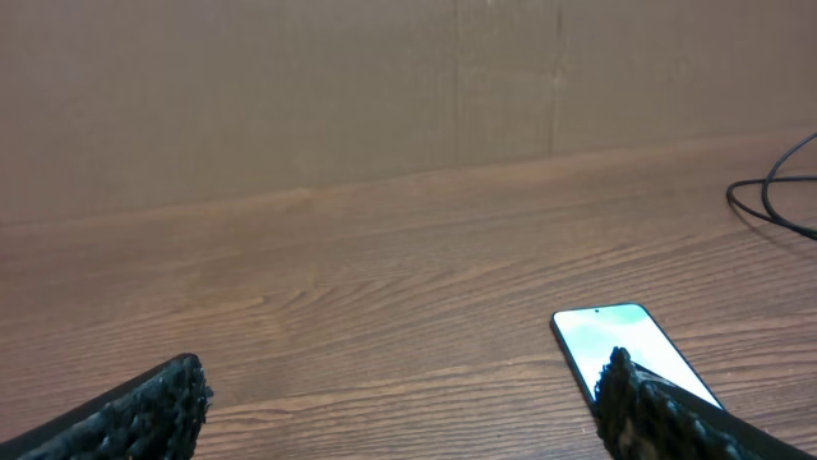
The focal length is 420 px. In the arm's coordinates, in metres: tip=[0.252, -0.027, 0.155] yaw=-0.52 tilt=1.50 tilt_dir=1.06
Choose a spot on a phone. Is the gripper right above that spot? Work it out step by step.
Phone: at (594, 330)
Where the gripper would land: below the image
Error right in the image ≈ 0.131 m
Error up in the image ≈ 0.170 m
Image right, in the arm's axes = (cos(yaw), sin(yaw)) = (cos(-0.52), sin(-0.52)) = (0.868, -0.497)
Image up, in the arm's axes = (-sin(yaw), cos(yaw)) = (0.497, 0.868)
Move = error right × image right + error up × image up = 0.131 × (0.868, -0.497) + 0.170 × (0.497, 0.868) = (0.198, 0.082) m
Target = tip + move = (0.252, -0.027) + (0.198, 0.082) = (0.450, 0.055) m
Distance to move = √(0.198² + 0.082²) = 0.214 m
Lined up (within 0.02 m)? 0.214 ≥ 0.02, so no
